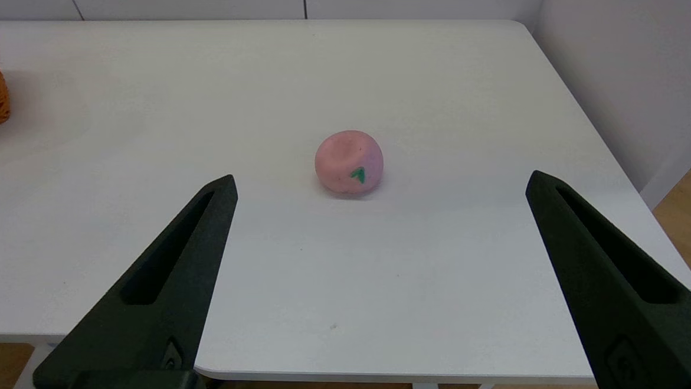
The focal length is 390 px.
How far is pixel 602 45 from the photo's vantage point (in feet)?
1.769

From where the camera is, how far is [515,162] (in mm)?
449

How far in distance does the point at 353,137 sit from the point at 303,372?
0.706 feet

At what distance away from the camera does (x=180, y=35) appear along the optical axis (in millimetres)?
624

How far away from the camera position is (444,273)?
1.114 ft

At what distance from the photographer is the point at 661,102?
0.442 m

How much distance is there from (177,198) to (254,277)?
126mm

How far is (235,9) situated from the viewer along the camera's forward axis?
66.9 cm

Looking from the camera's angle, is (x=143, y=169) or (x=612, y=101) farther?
(x=612, y=101)

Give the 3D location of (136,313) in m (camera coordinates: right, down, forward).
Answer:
(-0.041, 0.023, 0.069)

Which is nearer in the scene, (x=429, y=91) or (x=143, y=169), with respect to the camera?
(x=143, y=169)

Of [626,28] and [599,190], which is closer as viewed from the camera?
[599,190]

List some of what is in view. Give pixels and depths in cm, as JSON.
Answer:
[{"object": "peach", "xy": [349, 161], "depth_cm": 36.3}]

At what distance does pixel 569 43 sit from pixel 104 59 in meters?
0.736

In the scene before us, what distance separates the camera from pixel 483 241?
36.7 cm

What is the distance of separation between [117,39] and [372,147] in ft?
1.723

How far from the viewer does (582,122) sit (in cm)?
51.4

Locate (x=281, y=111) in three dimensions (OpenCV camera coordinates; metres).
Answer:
(-0.081, -0.105, 0.485)
